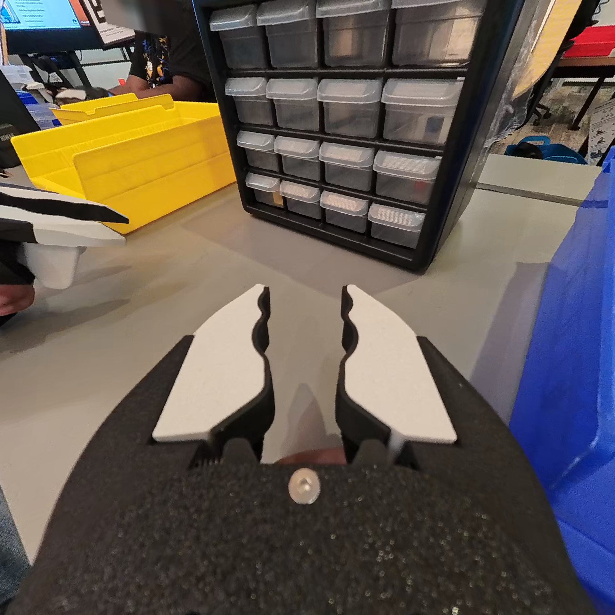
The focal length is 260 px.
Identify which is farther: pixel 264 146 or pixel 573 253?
pixel 264 146

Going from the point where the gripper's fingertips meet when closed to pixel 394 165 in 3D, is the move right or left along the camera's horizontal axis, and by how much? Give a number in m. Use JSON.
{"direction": "right", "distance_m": 0.074}

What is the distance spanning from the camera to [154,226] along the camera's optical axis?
37.7cm

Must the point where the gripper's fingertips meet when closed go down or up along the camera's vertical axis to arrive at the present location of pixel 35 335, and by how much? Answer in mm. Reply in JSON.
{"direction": "down", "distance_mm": 36}

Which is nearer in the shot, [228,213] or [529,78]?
[529,78]

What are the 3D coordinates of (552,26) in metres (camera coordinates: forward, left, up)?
(0.275, -0.261, 0.300)

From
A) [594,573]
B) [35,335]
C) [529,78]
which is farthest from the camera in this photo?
[529,78]

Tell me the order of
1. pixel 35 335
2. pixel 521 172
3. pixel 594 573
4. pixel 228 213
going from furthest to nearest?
pixel 521 172
pixel 228 213
pixel 35 335
pixel 594 573

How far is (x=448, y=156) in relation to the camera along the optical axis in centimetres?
19.1

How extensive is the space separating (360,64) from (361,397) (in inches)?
9.90

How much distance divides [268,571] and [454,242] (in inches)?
13.55

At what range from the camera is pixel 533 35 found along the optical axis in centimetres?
20.1

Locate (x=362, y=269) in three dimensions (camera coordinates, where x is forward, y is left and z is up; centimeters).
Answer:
(28.2, -6.0, 4.1)

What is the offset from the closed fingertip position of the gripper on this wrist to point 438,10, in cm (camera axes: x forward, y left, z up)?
(1.4, -8.1, 17.1)

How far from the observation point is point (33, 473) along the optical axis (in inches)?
6.34

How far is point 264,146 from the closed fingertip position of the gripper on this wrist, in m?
0.228

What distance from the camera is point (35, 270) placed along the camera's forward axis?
20.8cm

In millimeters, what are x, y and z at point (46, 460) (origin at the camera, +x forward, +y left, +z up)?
(166, 168, -98)

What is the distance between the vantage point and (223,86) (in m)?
0.275

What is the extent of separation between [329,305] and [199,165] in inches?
12.89

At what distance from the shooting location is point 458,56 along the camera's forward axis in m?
0.166

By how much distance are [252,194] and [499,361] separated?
0.342m

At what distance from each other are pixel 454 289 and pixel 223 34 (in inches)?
13.07

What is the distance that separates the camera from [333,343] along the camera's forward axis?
0.217 m

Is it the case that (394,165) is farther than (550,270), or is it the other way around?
(550,270)

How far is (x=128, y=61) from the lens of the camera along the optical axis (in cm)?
333.2

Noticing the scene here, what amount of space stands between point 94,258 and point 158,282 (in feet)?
0.391
